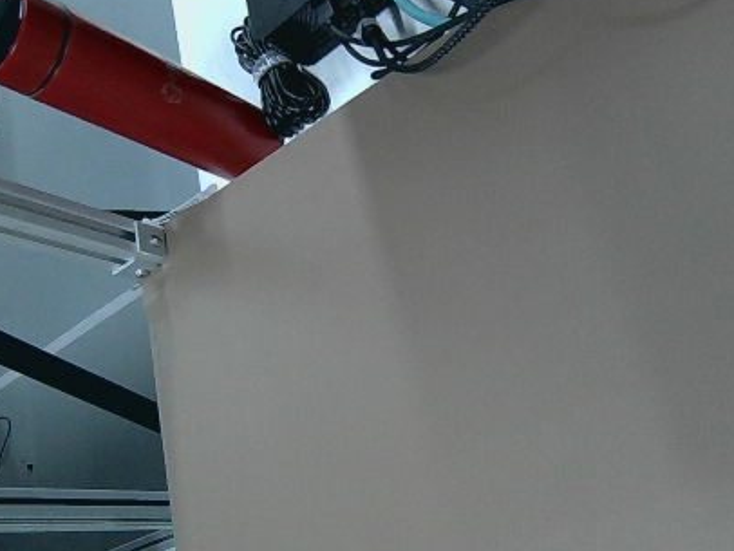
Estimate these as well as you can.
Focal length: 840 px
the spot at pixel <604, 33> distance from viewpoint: 43.9cm
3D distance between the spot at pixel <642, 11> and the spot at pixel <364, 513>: 31.0cm
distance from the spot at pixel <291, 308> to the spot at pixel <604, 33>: 25.8cm
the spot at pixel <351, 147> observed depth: 55.7cm
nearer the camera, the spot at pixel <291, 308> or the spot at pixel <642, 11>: the spot at pixel <642, 11>
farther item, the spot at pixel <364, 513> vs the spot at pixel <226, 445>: the spot at pixel <226, 445>
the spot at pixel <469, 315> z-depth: 46.0cm
